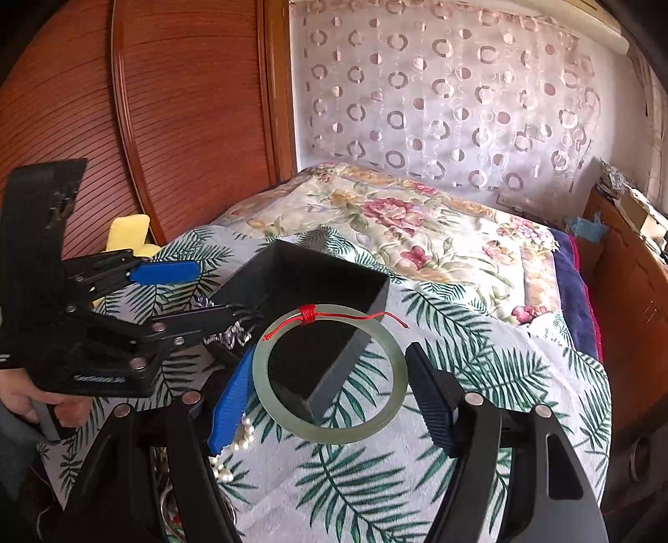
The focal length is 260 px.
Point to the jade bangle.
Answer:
(330,372)

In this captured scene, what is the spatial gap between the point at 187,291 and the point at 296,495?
0.871 feet

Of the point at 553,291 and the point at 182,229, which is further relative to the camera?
the point at 182,229

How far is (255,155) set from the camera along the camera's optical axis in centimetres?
108.9

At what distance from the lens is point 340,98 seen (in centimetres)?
164.3

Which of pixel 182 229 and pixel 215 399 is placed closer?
pixel 215 399

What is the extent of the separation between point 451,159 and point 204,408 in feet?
6.518

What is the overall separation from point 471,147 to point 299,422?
6.405 ft

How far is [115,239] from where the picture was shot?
0.439 m

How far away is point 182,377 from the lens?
20.5 centimetres

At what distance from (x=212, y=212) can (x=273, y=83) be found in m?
0.701

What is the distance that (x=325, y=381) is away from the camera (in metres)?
0.154

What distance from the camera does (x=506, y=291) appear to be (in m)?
0.652

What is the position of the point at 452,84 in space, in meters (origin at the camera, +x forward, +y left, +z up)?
(1.202, -0.806, 1.328)

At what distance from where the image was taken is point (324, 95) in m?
1.663

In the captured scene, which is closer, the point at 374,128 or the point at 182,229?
the point at 182,229

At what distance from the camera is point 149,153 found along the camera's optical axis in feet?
2.040

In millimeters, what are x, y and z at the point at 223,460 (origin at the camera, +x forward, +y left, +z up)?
(152, 86, -140)
